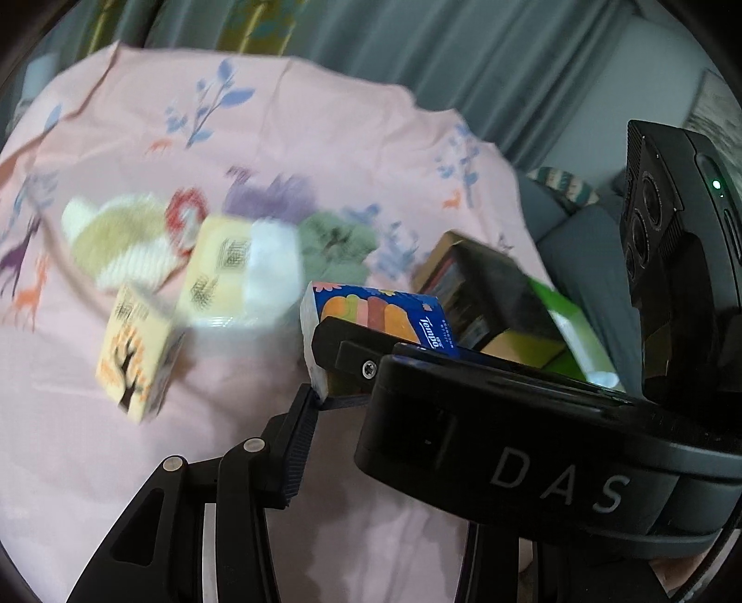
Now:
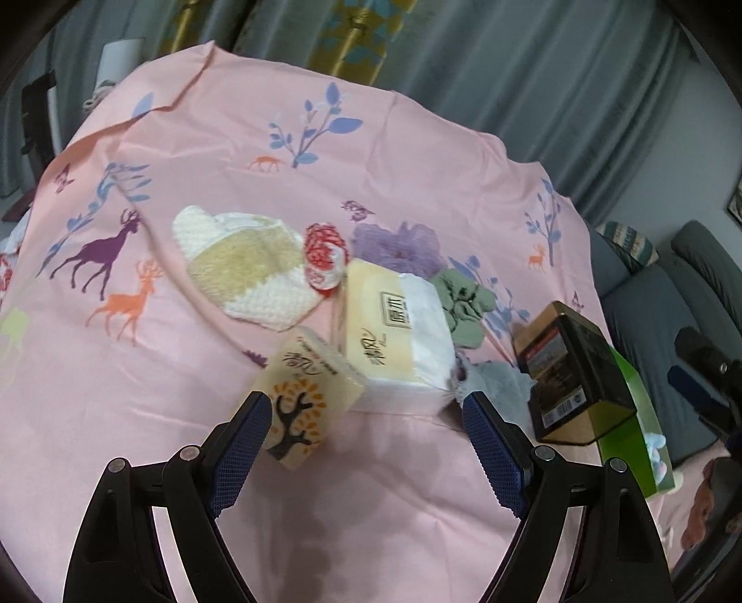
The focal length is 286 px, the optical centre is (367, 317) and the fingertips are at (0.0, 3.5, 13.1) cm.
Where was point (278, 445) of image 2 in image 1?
[123, 398]
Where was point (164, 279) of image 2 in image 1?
[53, 269]
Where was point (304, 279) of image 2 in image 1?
[168, 244]
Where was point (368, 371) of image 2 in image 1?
[194, 314]
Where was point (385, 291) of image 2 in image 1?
[229, 239]
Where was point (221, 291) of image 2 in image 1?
[92, 268]
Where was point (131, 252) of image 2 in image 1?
[32, 251]
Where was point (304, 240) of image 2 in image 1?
[167, 207]
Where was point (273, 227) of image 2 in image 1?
[143, 202]
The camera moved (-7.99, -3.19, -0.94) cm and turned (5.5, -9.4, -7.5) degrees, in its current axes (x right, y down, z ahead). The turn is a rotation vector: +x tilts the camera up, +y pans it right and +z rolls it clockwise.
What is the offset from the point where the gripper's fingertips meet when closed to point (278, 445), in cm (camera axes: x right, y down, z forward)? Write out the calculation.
In image 1: (123, 398)
Lens distortion: too large to triangulate
Depth by eye ≈ 14.8 cm
Right of the camera ≈ -5.1 cm
Down from the camera ≈ 7.4 cm
From the fingertips = (right, down, depth) - fingertips = (-5.1, 7.4, 14.8) - (0.0, 3.5, 13.1) = (-5.1, 3.9, 1.7) cm
Would the fingertips close on that exact spot? no
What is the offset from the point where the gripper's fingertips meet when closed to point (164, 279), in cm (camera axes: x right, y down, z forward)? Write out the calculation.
In image 1: (53, 269)
Lens distortion: too large to triangulate
Depth by eye ≈ 18.3 cm
Right of the camera ≈ -16.1 cm
Down from the camera ≈ -3.0 cm
From the fingertips = (right, down, depth) - fingertips = (-16.1, -3.0, 18.3) - (0.0, 3.5, 13.1) = (-16.1, -6.5, 5.2) cm
Would the fingertips close on that exact spot? no
